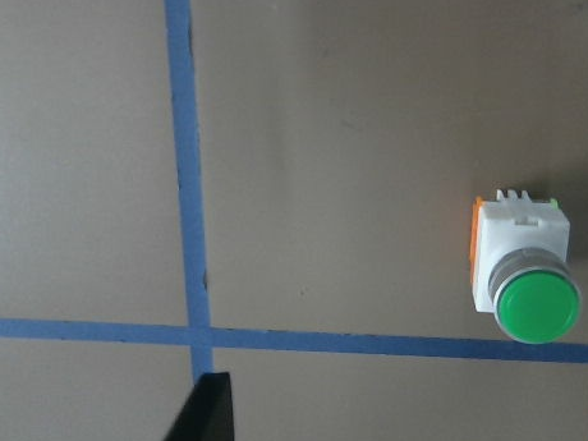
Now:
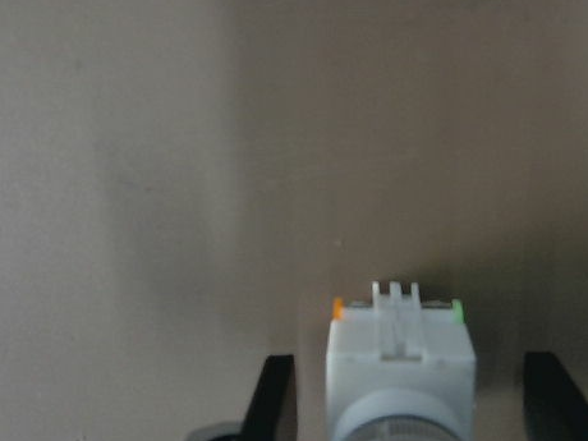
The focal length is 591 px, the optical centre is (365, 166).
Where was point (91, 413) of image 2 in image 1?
[313, 272]
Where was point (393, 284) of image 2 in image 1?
[510, 190]
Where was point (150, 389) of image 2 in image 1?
[352, 256]
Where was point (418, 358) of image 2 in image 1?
[535, 224]
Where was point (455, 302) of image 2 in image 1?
[552, 199]
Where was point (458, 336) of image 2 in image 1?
[559, 213]
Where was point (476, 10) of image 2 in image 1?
[571, 18]
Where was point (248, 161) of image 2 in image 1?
[424, 111]
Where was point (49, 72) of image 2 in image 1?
[307, 56]
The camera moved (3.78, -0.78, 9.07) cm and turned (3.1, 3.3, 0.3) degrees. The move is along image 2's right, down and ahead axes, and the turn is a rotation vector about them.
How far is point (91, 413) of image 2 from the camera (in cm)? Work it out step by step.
Match in image 1: (313, 272)
Lens distortion: small
With the camera's turn undone = (313, 272) rotated by (-3.1, -3.3, -0.3) degrees = (278, 307)
Disparity in x = 278 - 91 = 187 px
Pixels from centre = 278 - 365 = -87 px
Depth = (focal length × move right - pixels from centre × move ahead) / disparity = (591 × 3.78 - (-87) × 9.07) / 187 = (2233.98 - (-789.09)) / 187 = 3023.07 / 187 = 16.2 cm
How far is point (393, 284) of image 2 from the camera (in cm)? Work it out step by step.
Match in image 1: (510, 190)
Lens distortion: small
With the camera's turn undone = (510, 190) rotated by (-3.1, -3.3, -0.3) degrees = (475, 221)
Disparity in x = 475 - 393 = 82 px
Pixels from centre = 475 - 365 = 110 px
Depth = (focal length × move right - pixels from centre × move ahead) / disparity = (591 × 3.78 - 110 × 9.07) / 82 = (2233.98 - 997.7) / 82 = 1236.28 / 82 = 15.1 cm
